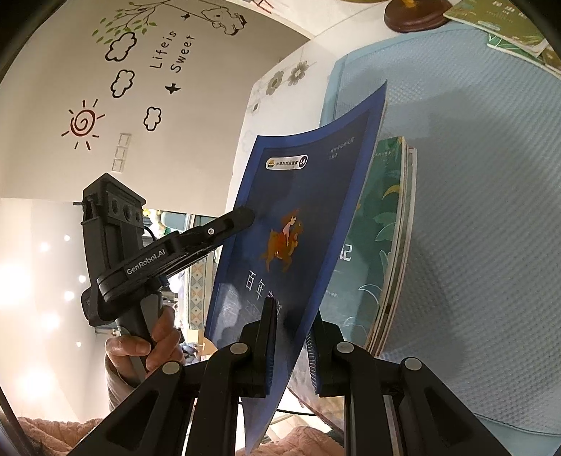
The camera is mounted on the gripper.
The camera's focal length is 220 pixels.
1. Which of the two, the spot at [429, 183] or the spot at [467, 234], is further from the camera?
the spot at [429, 183]
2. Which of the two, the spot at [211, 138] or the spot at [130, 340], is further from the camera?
the spot at [211, 138]
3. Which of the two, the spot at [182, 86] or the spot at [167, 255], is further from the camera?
the spot at [182, 86]
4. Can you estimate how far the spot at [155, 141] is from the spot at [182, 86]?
about 44.8 cm
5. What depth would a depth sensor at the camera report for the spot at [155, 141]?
about 119.1 cm
